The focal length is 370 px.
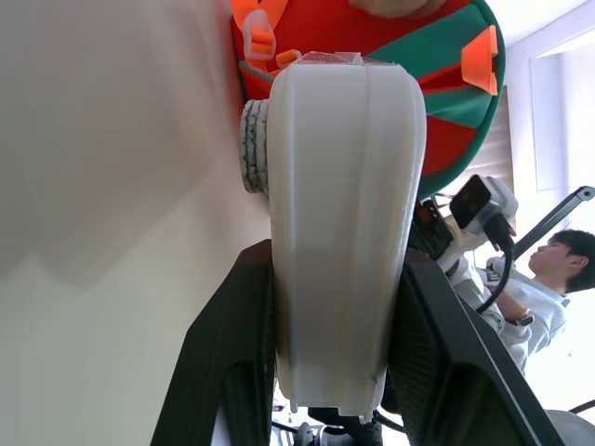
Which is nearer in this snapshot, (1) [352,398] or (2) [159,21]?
(1) [352,398]

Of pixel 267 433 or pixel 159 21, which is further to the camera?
pixel 159 21

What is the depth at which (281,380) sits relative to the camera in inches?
3.35

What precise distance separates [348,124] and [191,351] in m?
0.046

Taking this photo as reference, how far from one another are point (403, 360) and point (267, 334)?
0.027 m

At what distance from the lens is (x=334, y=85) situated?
6.3 centimetres

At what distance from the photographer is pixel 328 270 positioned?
2.68 inches

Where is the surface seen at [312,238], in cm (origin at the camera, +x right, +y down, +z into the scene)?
(0.3, 0.2, 6.6)

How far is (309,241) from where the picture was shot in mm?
66

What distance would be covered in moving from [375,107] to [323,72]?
0.036 feet

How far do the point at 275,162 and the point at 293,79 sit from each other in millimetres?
15

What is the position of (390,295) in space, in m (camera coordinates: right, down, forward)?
(0.018, 0.013, 0.070)

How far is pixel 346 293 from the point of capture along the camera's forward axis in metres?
0.069

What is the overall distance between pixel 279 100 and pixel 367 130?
0.053 ft

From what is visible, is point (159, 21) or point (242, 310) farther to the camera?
point (159, 21)

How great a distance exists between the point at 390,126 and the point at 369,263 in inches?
0.96

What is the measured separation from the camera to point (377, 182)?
64 mm

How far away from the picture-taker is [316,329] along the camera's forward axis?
0.074m

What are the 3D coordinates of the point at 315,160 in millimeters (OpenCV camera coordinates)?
(3, -11, 63)

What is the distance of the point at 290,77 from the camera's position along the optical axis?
6.4 cm

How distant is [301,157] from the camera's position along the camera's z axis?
63 mm
